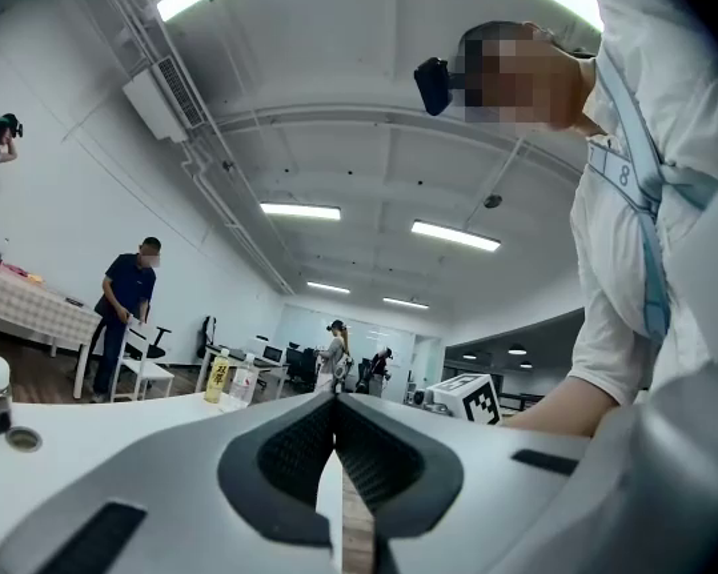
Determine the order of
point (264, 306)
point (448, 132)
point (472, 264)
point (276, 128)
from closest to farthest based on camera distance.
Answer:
point (448, 132), point (276, 128), point (472, 264), point (264, 306)

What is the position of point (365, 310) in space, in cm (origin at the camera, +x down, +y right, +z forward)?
(67.4, 19.4, 563.7)

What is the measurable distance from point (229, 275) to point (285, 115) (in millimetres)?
3152

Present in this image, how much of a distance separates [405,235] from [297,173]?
2259 millimetres

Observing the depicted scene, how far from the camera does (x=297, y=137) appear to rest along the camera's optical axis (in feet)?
7.55

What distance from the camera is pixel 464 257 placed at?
4.09 m

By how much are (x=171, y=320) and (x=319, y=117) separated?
11.721 feet

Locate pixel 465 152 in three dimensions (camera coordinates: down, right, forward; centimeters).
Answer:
(-164.8, 133.7, 212.9)

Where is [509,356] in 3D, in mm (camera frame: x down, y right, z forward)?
(2054, 4710, 5377)

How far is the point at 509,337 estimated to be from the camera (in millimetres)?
3828

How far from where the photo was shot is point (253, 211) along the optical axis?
3.68 metres

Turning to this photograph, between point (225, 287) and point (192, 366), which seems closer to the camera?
point (192, 366)

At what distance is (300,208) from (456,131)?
6.927 ft

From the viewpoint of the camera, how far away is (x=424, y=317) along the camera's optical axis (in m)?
5.70

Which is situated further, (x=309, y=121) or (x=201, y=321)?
(x=201, y=321)

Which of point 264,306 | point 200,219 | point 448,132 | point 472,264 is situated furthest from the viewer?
point 264,306

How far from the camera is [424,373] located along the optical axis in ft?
17.30

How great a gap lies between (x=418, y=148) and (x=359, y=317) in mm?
4275

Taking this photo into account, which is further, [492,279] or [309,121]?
[492,279]

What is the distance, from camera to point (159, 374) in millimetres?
1262

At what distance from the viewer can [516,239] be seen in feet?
10.43

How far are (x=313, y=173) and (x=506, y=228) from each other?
3288 mm

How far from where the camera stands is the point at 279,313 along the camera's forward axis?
18.121 ft
